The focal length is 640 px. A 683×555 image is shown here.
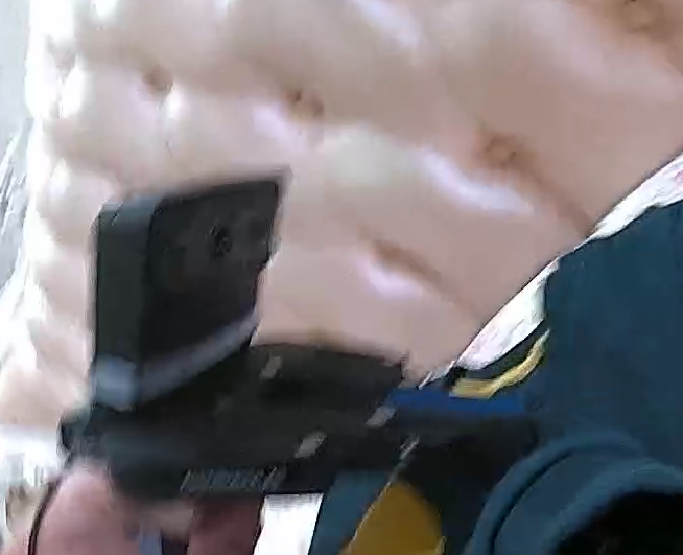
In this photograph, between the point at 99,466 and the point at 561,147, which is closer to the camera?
the point at 99,466

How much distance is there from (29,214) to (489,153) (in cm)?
59.1

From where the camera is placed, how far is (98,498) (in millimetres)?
224

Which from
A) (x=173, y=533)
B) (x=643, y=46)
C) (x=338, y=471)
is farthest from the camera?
(x=643, y=46)

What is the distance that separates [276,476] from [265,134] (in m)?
0.343

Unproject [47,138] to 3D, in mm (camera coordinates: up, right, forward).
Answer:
(166, -320, 645)

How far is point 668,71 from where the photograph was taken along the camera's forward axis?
34.1 centimetres

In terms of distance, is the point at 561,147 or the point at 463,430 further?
the point at 561,147

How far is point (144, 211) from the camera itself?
7.52 inches

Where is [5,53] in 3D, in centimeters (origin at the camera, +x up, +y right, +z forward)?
(35.3, -49.6, 81.9)

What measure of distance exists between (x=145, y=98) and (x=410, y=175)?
24.5 centimetres

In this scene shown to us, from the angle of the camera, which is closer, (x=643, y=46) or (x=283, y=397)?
(x=283, y=397)

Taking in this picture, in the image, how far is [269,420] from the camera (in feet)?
0.665

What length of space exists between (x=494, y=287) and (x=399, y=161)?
117 mm

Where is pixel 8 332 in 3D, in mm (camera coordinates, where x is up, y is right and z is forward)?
(-56, -575, 1012)

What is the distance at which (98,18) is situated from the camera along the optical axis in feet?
1.662

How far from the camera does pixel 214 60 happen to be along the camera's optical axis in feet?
1.529

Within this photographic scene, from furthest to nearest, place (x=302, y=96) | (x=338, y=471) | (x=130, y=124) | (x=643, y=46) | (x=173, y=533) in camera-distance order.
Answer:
(x=130, y=124), (x=302, y=96), (x=643, y=46), (x=173, y=533), (x=338, y=471)

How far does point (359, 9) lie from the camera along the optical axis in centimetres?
39.6

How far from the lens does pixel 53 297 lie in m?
0.790

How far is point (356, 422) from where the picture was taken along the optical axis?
195 mm

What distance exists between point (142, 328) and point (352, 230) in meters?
0.311

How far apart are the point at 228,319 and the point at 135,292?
47 mm
